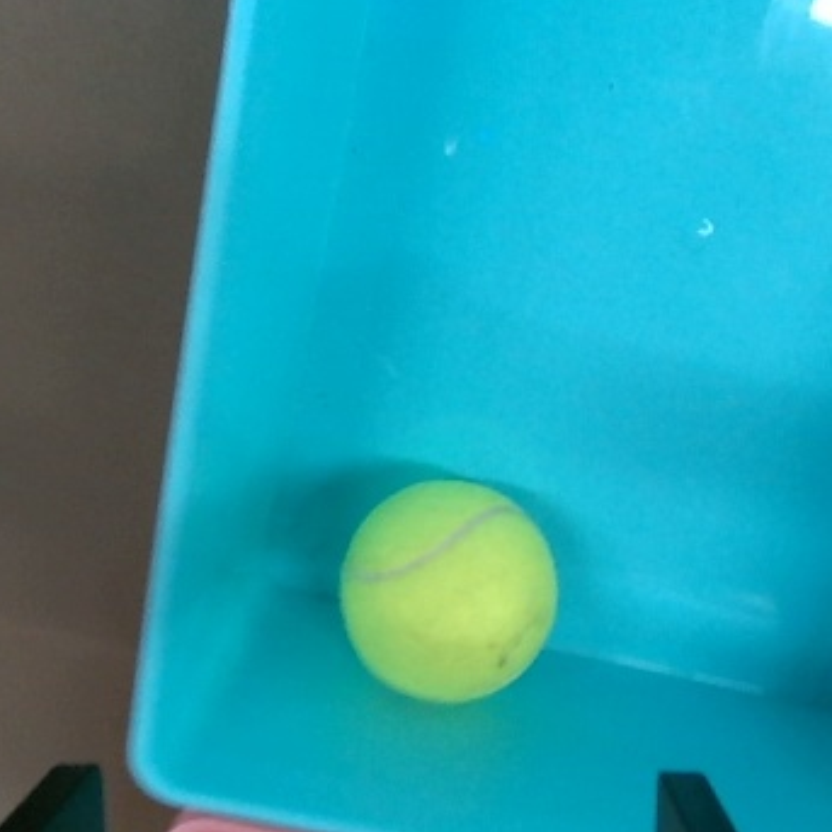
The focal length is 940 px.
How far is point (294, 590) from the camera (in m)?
0.311
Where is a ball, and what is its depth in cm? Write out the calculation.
Position in the image: (445, 588)
Opposite edges: (398, 692), (498, 492)
Span in the image = sqrt((498 - 398)^2 + (692 - 492)^2) = 224 px
Real span ≈ 6.7 cm
Depth = focal length * real span / span in the image = 940 * 6.7 / 224 = 28.1 cm
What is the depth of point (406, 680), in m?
0.281
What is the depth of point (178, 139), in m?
0.265
